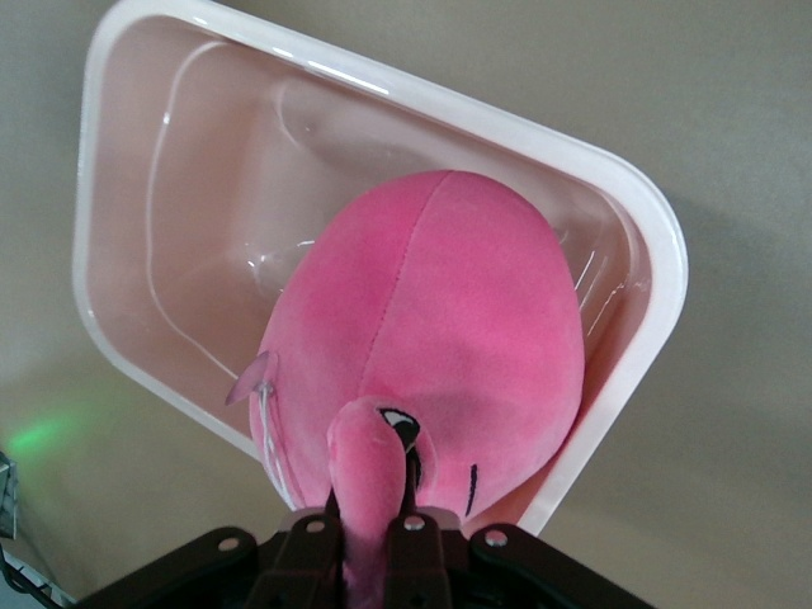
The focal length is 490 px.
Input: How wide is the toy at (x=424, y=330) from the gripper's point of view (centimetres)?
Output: About 14.2 cm.
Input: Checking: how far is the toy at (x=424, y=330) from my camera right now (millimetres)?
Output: Depth: 166 mm.
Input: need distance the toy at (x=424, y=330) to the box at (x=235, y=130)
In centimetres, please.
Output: Close to 28.3 cm.
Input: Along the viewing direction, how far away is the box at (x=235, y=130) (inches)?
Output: The box at (x=235, y=130) sits about 14.6 in away.
